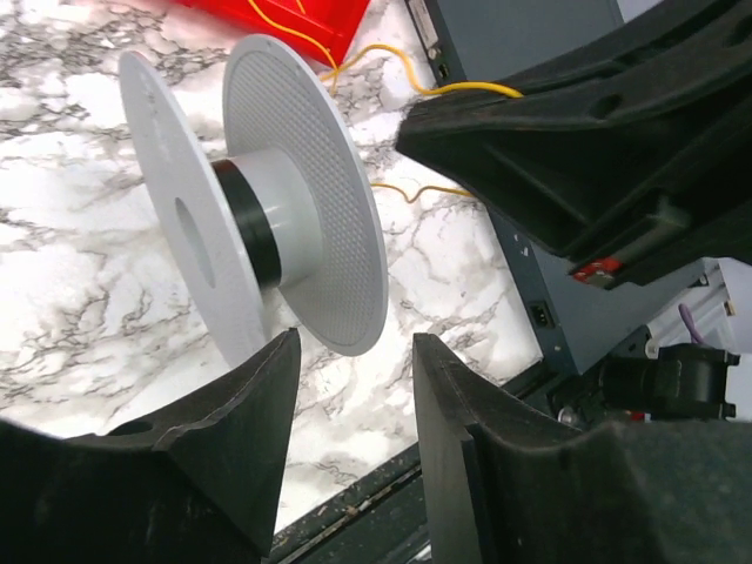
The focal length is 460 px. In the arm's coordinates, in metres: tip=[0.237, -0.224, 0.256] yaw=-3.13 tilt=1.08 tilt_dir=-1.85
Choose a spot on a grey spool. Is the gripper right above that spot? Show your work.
Grey spool: pixel (290, 149)
Where the gripper would land: (226, 348)
Offset right in the picture ≈ 0.005 m
Offset up in the picture ≈ 0.109 m
Picture right, in the arm's axes = (cos(yaw), sin(yaw)) = (cos(-3.13), sin(-3.13)) = (-1.000, -0.012)
Picture up, in the arm's axes = (-sin(yaw), cos(yaw)) = (0.012, -1.000)
Move = offset right × picture right + offset up × picture up = 0.005 × (-1.000, -0.012) + 0.109 × (0.012, -1.000) = (-0.004, -0.109) m
Goal = tip + move = (0.237, -0.224) + (-0.004, -0.109) = (0.233, -0.333) m
Distance to move = √((-0.004)² + (-0.109)²) = 0.109 m
Lined up (within 0.02 m)? 0.109 ≥ 0.02, so no
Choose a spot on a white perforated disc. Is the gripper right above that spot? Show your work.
White perforated disc: pixel (277, 105)
Where the gripper would land: (226, 348)
Offset right in the picture ≈ -0.005 m (measured in the arm's xy plane; from this camera angle, the point appears right of the landing spot)
Offset up in the picture ≈ 0.129 m
Picture right, in the arm's axes = (cos(yaw), sin(yaw)) = (cos(-3.13), sin(-3.13)) = (-1.000, -0.012)
Picture up, in the arm's axes = (-sin(yaw), cos(yaw)) = (0.012, -1.000)
Move = offset right × picture right + offset up × picture up = -0.005 × (-1.000, -0.012) + 0.129 × (0.012, -1.000) = (0.007, -0.129) m
Goal = tip + move = (0.237, -0.224) + (0.007, -0.129) = (0.244, -0.353) m
Distance to move = √(0.007² + (-0.129)²) = 0.129 m
Lined up (within 0.02 m)? 0.129 ≥ 0.02, so no
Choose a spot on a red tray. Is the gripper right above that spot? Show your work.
Red tray: pixel (330, 22)
Where the gripper would land: (226, 348)
Offset right in the picture ≈ 0.072 m
Offset up in the picture ≈ 0.289 m
Picture right, in the arm's axes = (cos(yaw), sin(yaw)) = (cos(-3.13), sin(-3.13)) = (-1.000, -0.012)
Picture up, in the arm's axes = (-sin(yaw), cos(yaw)) = (0.012, -1.000)
Move = offset right × picture right + offset up × picture up = 0.072 × (-1.000, -0.012) + 0.289 × (0.012, -1.000) = (-0.069, -0.290) m
Goal = tip + move = (0.237, -0.224) + (-0.069, -0.290) = (0.168, -0.514) m
Distance to move = √((-0.069)² + (-0.290)²) = 0.298 m
Lined up (within 0.02 m)? 0.298 ≥ 0.02, so no
